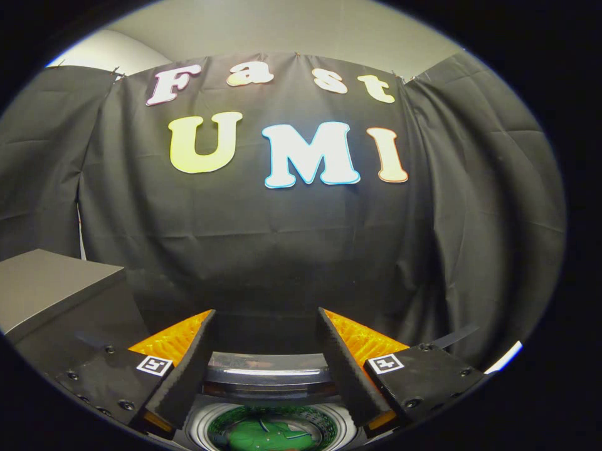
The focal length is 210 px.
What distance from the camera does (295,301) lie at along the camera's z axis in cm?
73.2

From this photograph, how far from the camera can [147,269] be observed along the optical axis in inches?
25.92

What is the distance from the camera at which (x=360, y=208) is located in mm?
763

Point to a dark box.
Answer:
(52, 294)

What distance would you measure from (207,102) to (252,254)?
799 mm

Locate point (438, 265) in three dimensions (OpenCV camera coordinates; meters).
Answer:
(0.572, 0.177, 0.691)

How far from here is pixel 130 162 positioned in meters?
0.608

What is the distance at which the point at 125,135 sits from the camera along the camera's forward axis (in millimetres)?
578

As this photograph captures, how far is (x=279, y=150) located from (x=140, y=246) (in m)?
0.716

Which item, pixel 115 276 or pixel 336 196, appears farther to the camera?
pixel 336 196

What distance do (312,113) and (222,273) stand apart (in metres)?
0.814

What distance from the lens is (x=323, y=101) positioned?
0.739 metres

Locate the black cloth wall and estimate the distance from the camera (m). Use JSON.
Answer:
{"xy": [265, 251], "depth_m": 0.718}

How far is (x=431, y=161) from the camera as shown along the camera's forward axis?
747mm

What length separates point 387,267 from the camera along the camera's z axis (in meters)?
0.812

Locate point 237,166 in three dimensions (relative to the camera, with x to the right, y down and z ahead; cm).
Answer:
(-23.2, -25.8, 72.4)

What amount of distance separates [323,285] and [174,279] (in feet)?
1.967

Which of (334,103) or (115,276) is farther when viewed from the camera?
(334,103)
